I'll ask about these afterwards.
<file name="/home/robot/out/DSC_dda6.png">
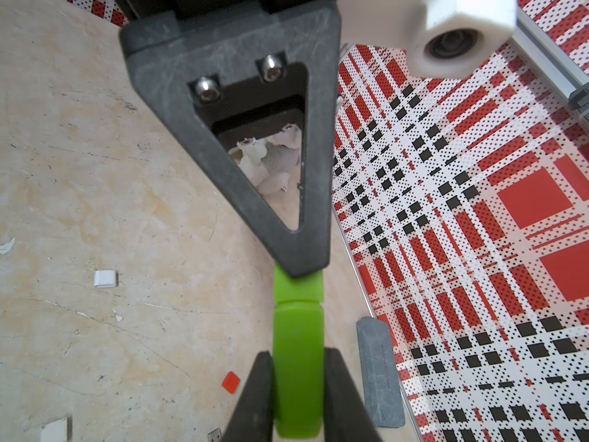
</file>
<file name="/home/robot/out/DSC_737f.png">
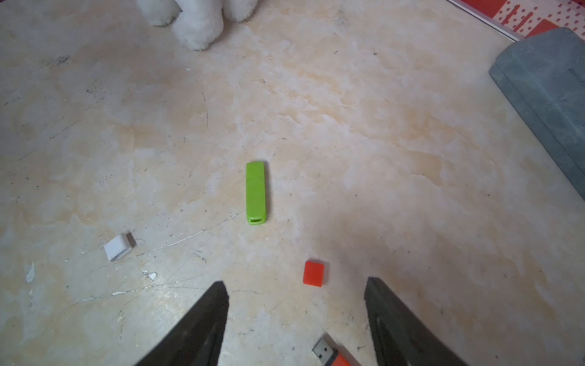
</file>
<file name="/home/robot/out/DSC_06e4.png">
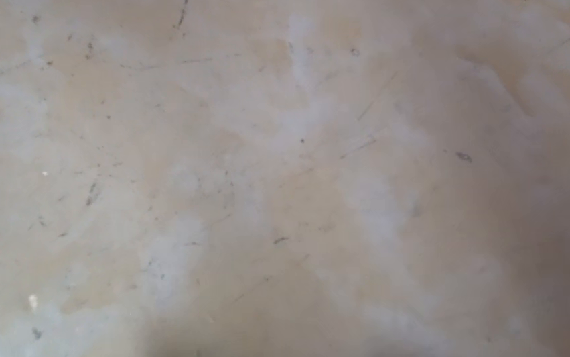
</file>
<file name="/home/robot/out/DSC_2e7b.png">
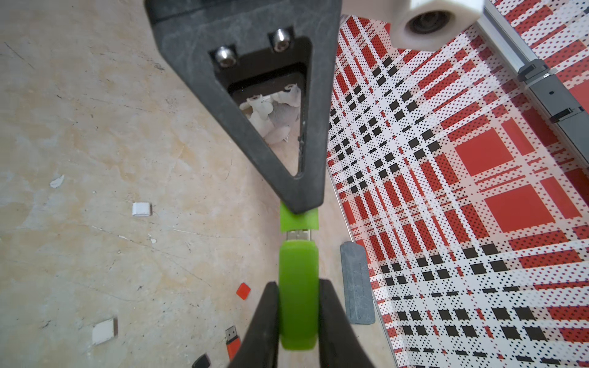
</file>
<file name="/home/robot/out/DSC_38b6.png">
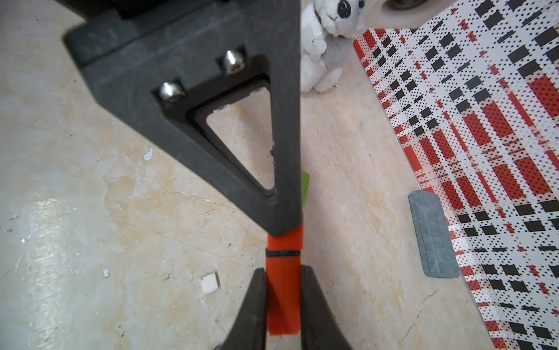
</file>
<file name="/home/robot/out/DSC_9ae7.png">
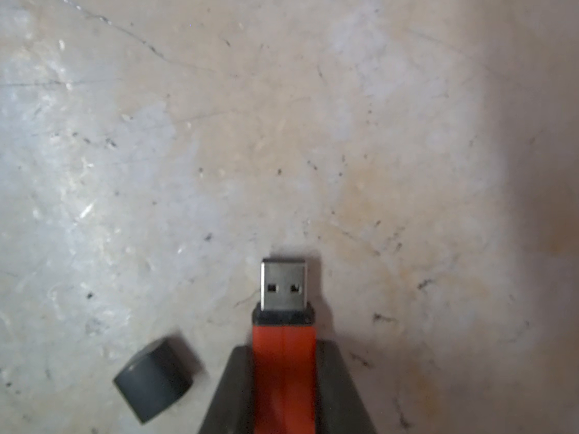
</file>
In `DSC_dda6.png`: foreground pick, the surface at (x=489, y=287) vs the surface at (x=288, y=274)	surface at (x=288, y=274)
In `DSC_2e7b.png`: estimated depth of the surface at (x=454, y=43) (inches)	18
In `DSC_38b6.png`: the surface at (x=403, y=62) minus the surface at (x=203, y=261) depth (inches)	11
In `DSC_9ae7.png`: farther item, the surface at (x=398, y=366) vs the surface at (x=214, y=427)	surface at (x=398, y=366)
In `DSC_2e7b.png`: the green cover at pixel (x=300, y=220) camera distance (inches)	4
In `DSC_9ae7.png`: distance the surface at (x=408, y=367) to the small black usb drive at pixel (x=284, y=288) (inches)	2
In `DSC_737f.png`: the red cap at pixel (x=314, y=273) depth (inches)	7
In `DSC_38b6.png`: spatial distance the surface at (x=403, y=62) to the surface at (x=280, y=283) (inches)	25
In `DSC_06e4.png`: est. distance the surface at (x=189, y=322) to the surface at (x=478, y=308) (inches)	3
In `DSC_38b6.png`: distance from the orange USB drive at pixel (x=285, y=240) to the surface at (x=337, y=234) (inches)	11
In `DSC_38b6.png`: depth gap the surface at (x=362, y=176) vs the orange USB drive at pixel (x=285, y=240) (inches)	13
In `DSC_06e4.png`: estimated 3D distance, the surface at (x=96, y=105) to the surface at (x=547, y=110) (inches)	5
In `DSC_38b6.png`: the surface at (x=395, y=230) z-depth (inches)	16
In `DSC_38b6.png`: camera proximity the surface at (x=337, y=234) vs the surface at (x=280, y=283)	surface at (x=280, y=283)
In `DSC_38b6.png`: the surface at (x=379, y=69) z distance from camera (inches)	23
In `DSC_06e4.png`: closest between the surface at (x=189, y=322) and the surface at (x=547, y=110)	surface at (x=189, y=322)
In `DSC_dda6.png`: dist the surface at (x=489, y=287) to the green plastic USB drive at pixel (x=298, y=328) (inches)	20
